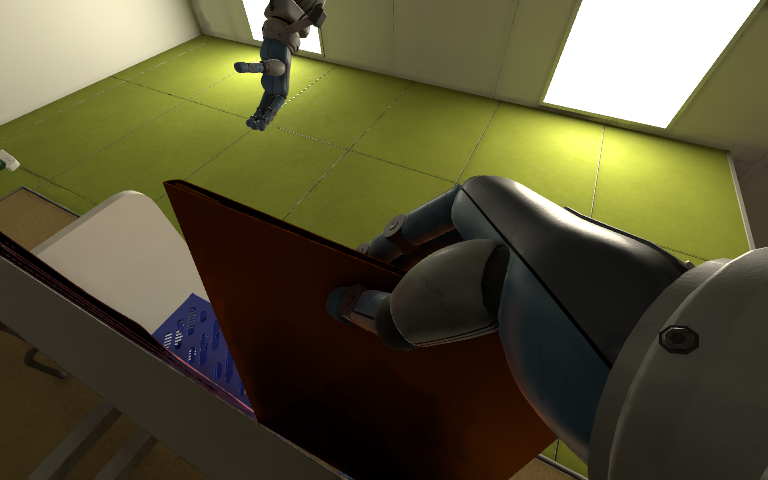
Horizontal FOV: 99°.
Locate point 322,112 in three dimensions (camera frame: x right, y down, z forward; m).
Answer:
(-0.329, -0.681, 1.747)

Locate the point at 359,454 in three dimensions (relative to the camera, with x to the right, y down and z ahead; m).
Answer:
(-0.021, 0.181, 0.276)

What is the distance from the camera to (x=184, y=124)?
66.32 inches

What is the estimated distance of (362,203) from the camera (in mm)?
1311

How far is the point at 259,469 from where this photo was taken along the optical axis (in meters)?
0.14

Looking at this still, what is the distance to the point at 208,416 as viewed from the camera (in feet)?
0.49

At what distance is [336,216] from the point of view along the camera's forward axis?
126.7 cm

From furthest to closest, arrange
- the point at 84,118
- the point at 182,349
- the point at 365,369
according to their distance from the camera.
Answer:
the point at 84,118
the point at 182,349
the point at 365,369

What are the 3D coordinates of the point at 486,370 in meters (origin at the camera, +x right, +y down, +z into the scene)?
(0.044, 0.056, 0.140)

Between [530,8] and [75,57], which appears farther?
[75,57]

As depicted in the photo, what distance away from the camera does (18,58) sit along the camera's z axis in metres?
1.67

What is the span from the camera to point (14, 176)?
143.5 centimetres

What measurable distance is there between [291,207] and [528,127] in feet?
4.02

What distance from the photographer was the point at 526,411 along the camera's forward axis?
145 millimetres

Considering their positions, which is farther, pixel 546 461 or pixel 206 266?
pixel 546 461

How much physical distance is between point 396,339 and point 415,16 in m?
2.02

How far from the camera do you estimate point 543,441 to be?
0.500ft

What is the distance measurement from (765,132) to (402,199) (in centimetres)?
159.8

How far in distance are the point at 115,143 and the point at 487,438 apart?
6.690 ft

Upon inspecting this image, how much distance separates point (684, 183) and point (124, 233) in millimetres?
1903

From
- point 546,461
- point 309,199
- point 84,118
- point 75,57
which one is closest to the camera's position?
point 546,461

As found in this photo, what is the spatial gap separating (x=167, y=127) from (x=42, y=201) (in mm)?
615

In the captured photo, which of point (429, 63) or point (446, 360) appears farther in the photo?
point (429, 63)
